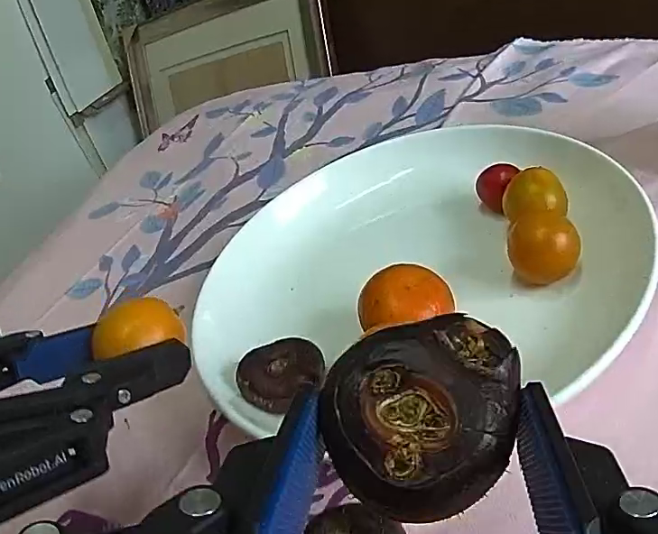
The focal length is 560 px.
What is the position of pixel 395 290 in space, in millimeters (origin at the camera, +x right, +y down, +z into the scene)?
(30, 11, 253)

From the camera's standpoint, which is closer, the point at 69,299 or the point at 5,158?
the point at 69,299

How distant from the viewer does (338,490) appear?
0.235m

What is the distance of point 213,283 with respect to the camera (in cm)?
33.7

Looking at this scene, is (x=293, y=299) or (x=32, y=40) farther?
(x=32, y=40)

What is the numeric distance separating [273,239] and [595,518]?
1.044 feet

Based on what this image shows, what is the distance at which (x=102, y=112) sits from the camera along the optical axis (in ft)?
4.870

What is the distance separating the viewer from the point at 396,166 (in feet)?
1.268

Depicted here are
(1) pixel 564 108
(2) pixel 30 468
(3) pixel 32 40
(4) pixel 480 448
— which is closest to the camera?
(4) pixel 480 448

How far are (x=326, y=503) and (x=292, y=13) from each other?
1.149m

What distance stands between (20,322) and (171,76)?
1104mm

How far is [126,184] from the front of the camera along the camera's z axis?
0.616m

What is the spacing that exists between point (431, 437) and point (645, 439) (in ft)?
0.481

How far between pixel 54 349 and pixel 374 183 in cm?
24.7

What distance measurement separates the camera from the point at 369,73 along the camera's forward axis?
605mm

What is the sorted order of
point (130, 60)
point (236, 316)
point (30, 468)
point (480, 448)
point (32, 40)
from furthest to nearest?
1. point (130, 60)
2. point (32, 40)
3. point (236, 316)
4. point (30, 468)
5. point (480, 448)

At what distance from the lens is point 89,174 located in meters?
1.475

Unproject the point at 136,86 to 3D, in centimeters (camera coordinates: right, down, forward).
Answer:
(-56.2, -50.4, 146.8)

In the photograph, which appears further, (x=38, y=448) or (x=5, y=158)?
(x=5, y=158)

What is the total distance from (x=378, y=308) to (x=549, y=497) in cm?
17.5

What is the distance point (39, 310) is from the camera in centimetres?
46.6

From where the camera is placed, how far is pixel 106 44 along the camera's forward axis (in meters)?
1.443

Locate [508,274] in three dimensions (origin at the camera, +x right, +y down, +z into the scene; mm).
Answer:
(97, 4, 291)
